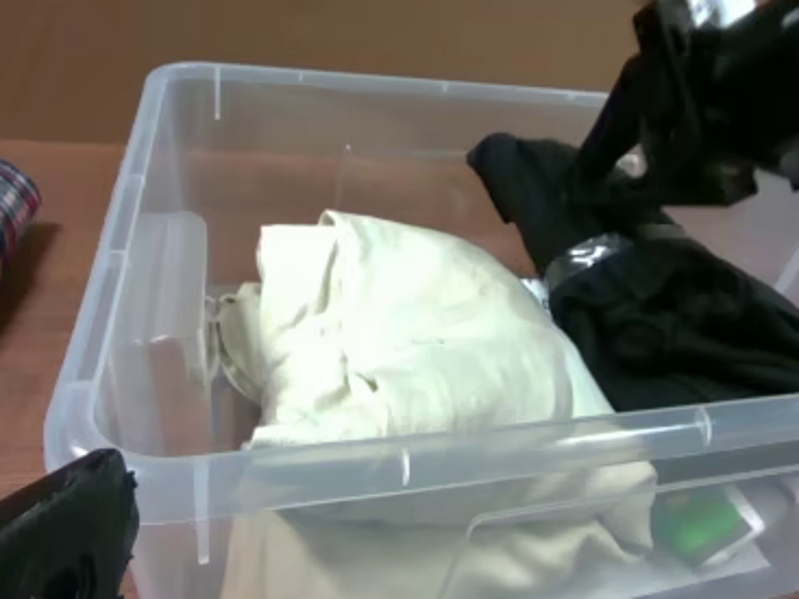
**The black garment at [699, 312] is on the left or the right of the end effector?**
Hmm, right.

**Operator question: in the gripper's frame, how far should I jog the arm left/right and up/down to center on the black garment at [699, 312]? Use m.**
It's 0.090 m right and 0.087 m down in the gripper's frame.

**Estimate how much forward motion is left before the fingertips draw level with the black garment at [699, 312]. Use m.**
0.180 m more.

